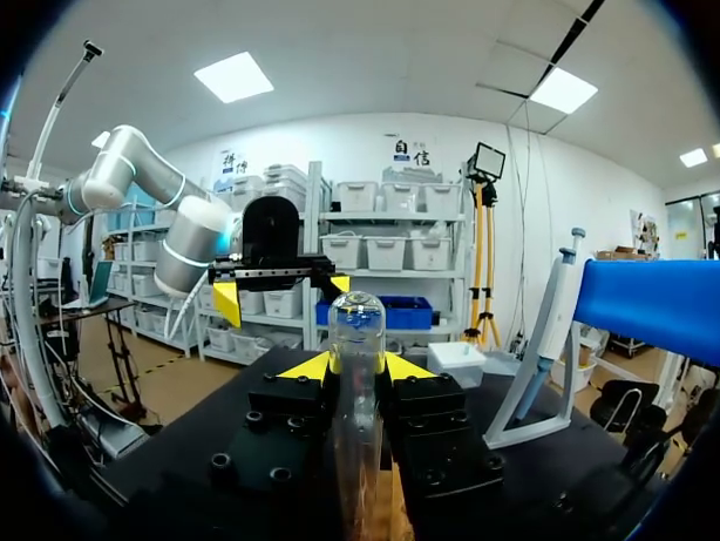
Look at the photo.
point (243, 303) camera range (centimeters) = 193.0
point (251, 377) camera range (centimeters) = 48.1
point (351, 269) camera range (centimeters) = 176.9
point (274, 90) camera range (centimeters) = 182.7
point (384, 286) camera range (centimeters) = 233.2
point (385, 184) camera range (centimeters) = 178.4
